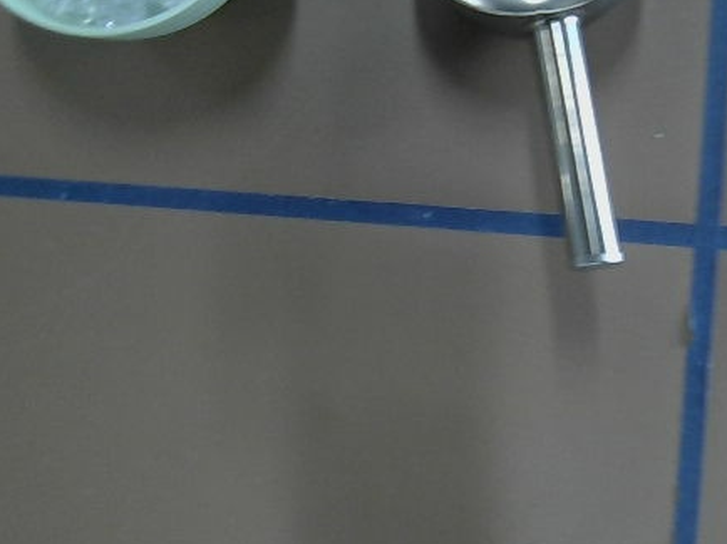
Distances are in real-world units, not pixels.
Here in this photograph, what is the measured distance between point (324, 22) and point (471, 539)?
0.237m

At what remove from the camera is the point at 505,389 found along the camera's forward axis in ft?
1.090

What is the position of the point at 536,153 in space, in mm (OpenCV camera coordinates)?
(75, -51, 329)

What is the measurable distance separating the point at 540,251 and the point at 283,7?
15.8 cm

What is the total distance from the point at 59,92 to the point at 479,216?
0.204 m

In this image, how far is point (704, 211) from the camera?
315 mm

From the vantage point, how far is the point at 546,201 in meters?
0.328

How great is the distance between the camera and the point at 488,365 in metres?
0.334

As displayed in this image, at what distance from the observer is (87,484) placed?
1.215ft

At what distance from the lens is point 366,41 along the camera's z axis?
34.3 cm

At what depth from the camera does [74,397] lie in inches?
14.62

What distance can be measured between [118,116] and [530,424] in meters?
0.233

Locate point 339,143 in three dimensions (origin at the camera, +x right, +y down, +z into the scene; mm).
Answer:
(-11, -57, 346)

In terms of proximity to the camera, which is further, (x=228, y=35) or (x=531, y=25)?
(x=228, y=35)

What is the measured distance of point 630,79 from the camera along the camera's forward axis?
320mm

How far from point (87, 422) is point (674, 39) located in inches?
12.29

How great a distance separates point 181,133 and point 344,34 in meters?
0.087

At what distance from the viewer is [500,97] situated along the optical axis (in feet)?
1.088

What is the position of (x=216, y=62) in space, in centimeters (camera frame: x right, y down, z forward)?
(-6.6, -9.5, 35.6)

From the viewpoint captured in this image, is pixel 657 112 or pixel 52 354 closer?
pixel 657 112

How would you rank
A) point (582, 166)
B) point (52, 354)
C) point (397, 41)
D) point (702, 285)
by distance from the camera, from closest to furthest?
point (582, 166) → point (702, 285) → point (397, 41) → point (52, 354)

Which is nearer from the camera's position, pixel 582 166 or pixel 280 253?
pixel 582 166

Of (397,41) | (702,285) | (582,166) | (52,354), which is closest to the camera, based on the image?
(582,166)
